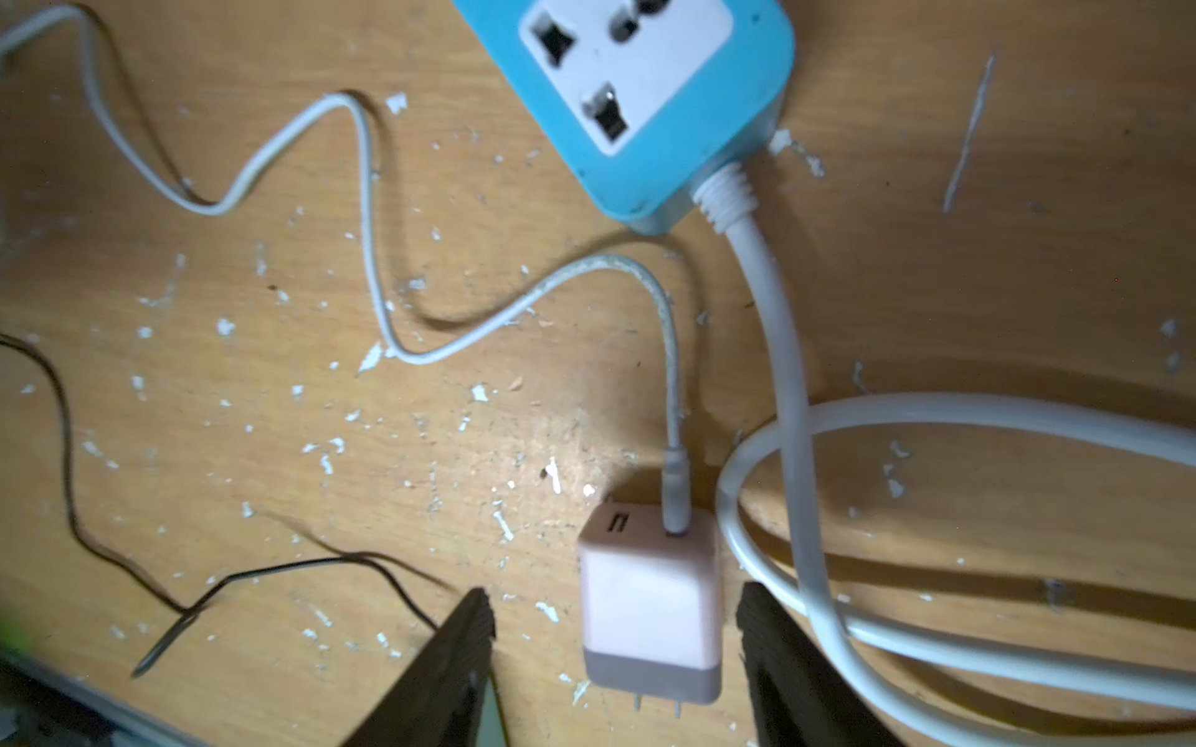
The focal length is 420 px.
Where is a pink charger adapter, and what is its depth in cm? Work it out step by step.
Pixel: (650, 619)
Endpoints: (580, 602), (722, 602)
Apparent size = 722 - 580 = 142 px
Physical size: about 3.9 cm
Depth = focal length * physical size / apparent size = 420 * 3.9 / 142 = 11.5 cm
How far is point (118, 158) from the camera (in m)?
0.171
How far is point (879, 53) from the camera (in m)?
0.100
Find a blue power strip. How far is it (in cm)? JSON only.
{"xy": [640, 98], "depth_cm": 8.8}
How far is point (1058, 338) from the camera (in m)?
0.101
